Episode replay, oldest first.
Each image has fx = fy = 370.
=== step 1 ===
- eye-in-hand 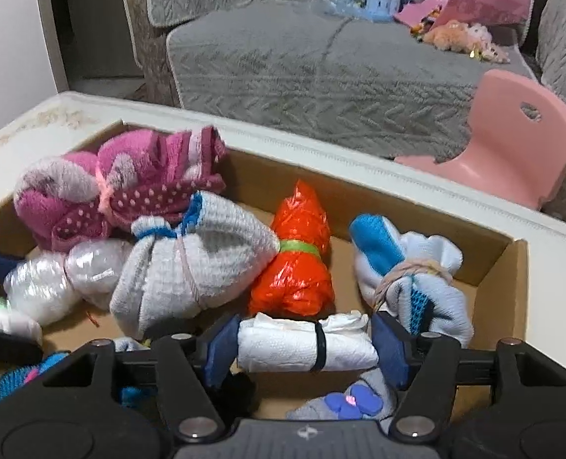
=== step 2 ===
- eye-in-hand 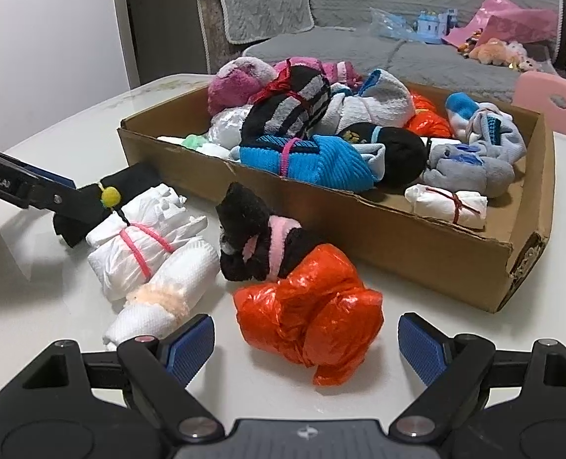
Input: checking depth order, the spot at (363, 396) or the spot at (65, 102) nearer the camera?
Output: the spot at (363, 396)
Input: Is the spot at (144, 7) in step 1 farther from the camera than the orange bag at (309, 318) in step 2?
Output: yes
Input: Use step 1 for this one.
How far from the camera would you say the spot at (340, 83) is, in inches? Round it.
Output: approximately 36 in
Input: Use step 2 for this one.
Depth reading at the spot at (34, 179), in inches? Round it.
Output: approximately 7 in
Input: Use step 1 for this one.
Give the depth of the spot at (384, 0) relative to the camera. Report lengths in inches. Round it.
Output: approximately 41 in
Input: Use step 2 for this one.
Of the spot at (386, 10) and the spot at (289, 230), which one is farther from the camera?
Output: the spot at (386, 10)
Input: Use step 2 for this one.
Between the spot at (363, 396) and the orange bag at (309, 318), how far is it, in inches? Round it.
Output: approximately 2 in
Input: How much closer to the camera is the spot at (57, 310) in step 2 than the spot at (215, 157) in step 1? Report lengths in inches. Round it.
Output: 2 in
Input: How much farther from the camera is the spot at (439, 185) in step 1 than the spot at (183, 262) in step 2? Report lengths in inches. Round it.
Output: 5 in
